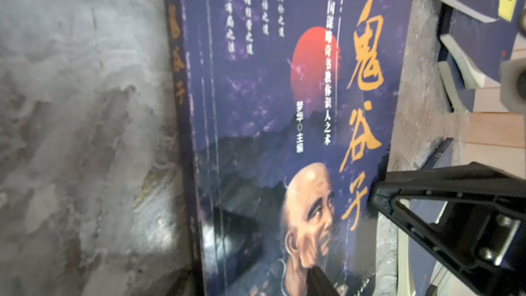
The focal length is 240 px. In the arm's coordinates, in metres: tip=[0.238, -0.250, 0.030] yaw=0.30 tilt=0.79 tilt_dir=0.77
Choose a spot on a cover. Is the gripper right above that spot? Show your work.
Cover: pixel (299, 286)
Spot straight below the gripper: (240, 268)
Gap right in the picture ≈ 0.037 m
Gap up in the picture ≈ -0.025 m
Picture right, in the arm's axes = (cos(yaw), sin(yaw)) = (cos(0.30), sin(0.30)) = (0.955, 0.296)
Picture up, in the arm's axes = (-sin(yaw), cos(yaw)) = (-0.296, 0.955)
Move = gap right · picture right + gap up · picture up = 0.037 · (0.955, 0.296) + (-0.025) · (-0.296, 0.955) = (0.043, -0.013) m
New position = tip + move = (0.238, -0.250) + (0.043, -0.013) = (0.281, -0.263) m
Distance to move = √(0.043² + (-0.013)²) = 0.045 m
Lined up (within 0.02 m)? 0.045 ≥ 0.02, so no
